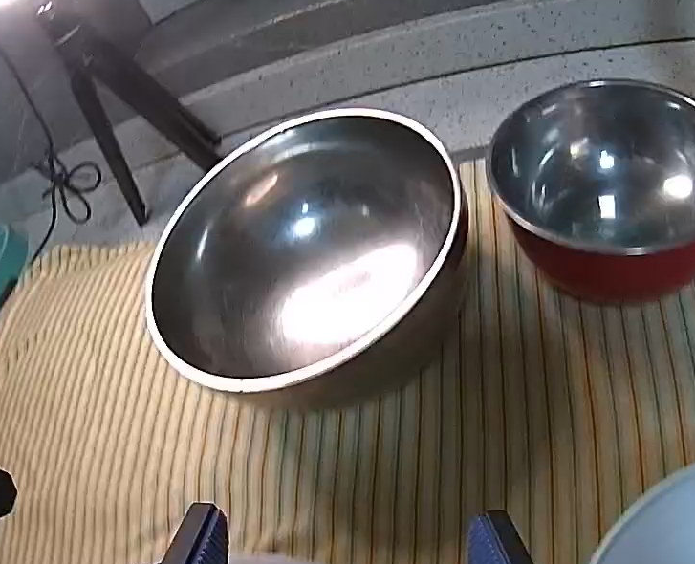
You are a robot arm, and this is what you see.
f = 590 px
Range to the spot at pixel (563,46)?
406 millimetres
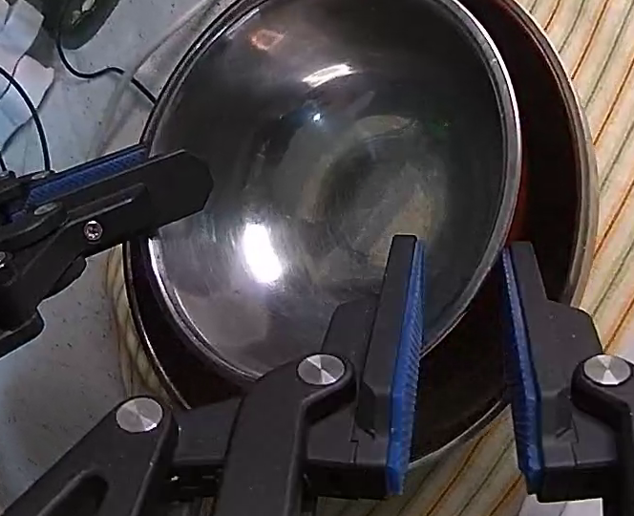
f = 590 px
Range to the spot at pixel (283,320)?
175 millimetres
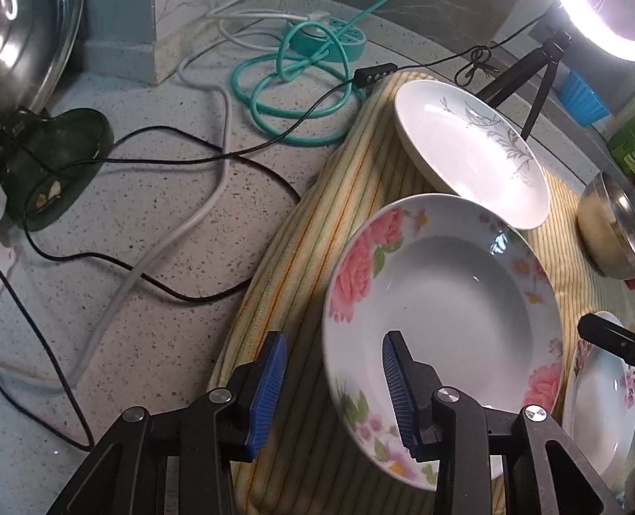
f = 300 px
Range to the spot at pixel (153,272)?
181 millimetres
